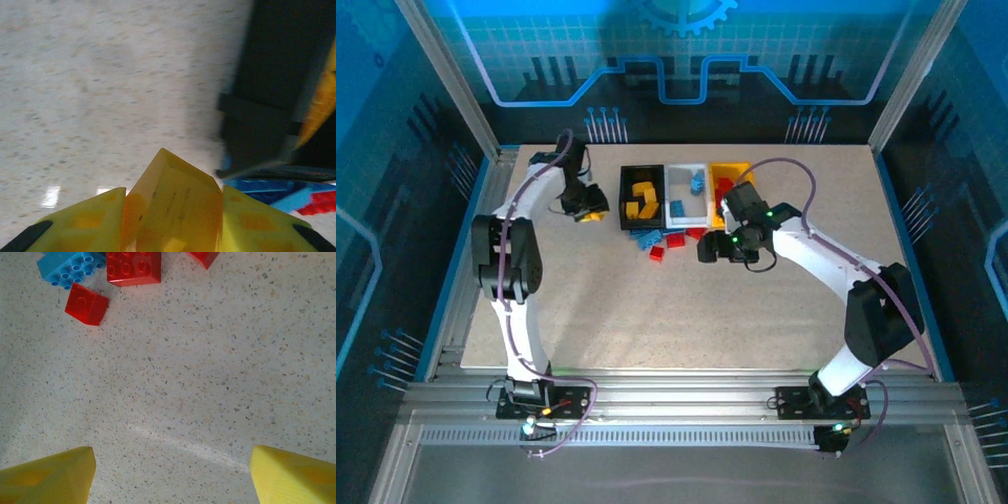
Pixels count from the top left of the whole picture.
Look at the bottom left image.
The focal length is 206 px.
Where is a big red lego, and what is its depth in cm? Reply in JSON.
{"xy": [134, 266], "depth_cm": 18.1}
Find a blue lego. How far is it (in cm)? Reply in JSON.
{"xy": [68, 268], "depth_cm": 20.2}
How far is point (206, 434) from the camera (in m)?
0.201
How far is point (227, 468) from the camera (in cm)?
19.7
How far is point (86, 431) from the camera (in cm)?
25.8
